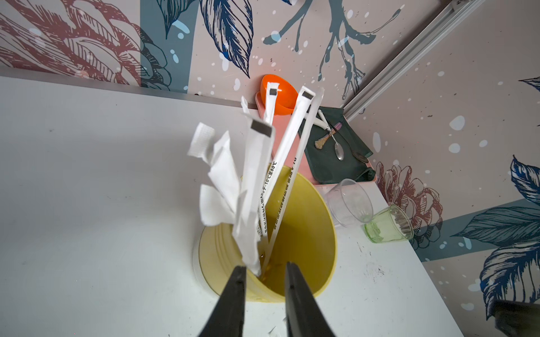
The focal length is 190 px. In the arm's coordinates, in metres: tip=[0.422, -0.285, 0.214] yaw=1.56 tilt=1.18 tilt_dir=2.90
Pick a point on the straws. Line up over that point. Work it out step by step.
Straws: pixel (252, 187)
Where the gripper would land: (187, 300)
Error right in the picture ~ -0.016 m (measured in the arm's xy plane; from this camera angle, the point appears right of the landing spot)
Error up in the picture ~ 0.034 m
Picture right, in the arm's axes = (cos(yaw), sin(yaw)) = (cos(1.56), sin(1.56)) = (0.011, 1.000)
Picture up, in the arm's axes = (-sin(yaw), cos(yaw)) = (-1.000, 0.011)
Move = error right * picture right + error up * picture up = -0.016 * (0.011, 1.000) + 0.034 * (-1.000, 0.011) = (-0.034, -0.016) m
Goal = tip + move = (0.422, -0.285) + (-0.034, -0.016) = (0.388, -0.301) m
Distance to move = sqrt((-0.034)**2 + (-0.016)**2) = 0.038 m
Already lined up (within 0.02 m)? 0.038 >= 0.02, so no
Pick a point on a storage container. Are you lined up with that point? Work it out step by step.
Storage container: pixel (309, 233)
Where the gripper would land: (187, 300)
Error right in the picture ~ 0.097 m
Error up in the picture ~ 0.055 m
Picture right, in the arm's axes = (cos(yaw), sin(yaw)) = (cos(1.56), sin(1.56)) = (0.011, 1.000)
Picture up, in the arm's axes = (-sin(yaw), cos(yaw)) = (-1.000, 0.011)
Move = error right * picture right + error up * picture up = 0.097 * (0.011, 1.000) + 0.055 * (-1.000, 0.011) = (-0.054, 0.098) m
Goal = tip + move = (0.422, -0.285) + (-0.054, 0.098) = (0.368, -0.187) m
Distance to move = sqrt((-0.054)**2 + 0.098**2) = 0.112 m
Lined up (within 0.02 m)? 0.112 >= 0.02, so no
